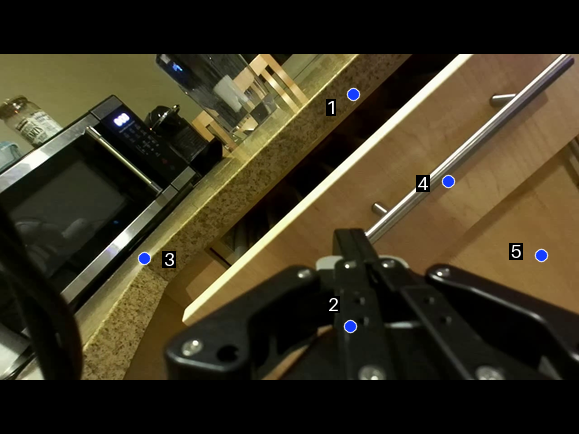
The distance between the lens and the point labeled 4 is 10.7 inches.
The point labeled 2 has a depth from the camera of 3.4 inches.
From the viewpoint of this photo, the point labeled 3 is 17.5 inches away.
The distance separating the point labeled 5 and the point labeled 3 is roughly 23.7 inches.
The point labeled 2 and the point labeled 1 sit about 13.7 inches from each other.
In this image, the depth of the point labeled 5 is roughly 20.9 inches.
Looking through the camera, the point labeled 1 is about 15.2 inches away.
